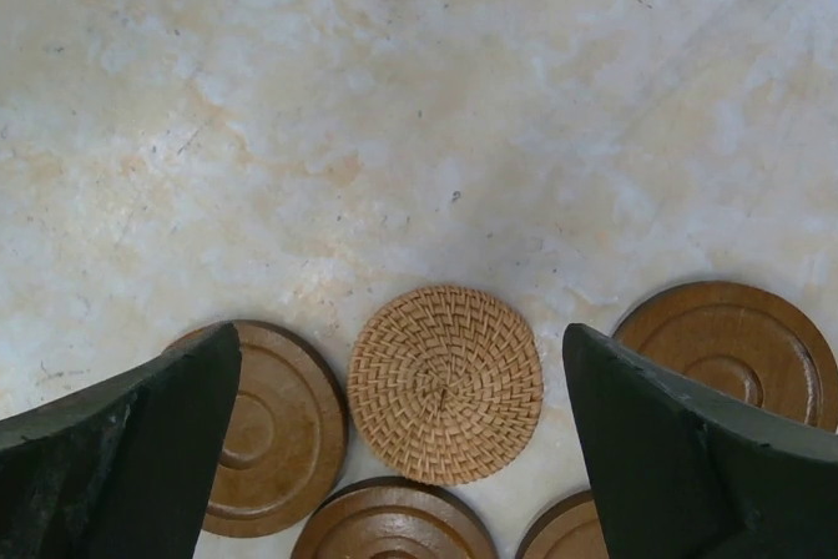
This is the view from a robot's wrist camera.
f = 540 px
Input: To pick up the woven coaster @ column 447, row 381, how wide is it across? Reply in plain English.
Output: I'd say 9.6cm.
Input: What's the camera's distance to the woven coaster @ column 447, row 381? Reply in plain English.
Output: Estimated at 26.4cm.
